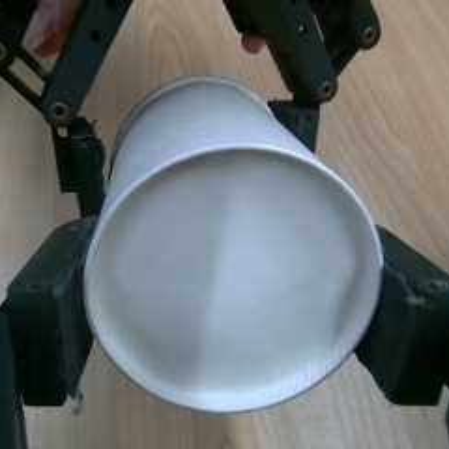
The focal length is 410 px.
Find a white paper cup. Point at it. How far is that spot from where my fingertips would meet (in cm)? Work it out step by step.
Where the fingertips would meet: pixel (214, 247), depth: about 11.2 cm
White paper cup: pixel (234, 270), depth: about 7.6 cm
Ahead = object depth - fingertip depth = 7.6 - 11.2 = -3.6 cm
Right of the fingertips: about 0.1 cm
Down from the fingertips: about 0.2 cm
Distance = sqrt(ahead^2 + right^2 + down^2) = sqrt((-3.6)^2 + 0.1^2 + 0.2^2) = 3.6 cm
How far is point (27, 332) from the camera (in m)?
0.070
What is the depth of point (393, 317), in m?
0.074
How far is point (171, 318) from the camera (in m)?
0.078
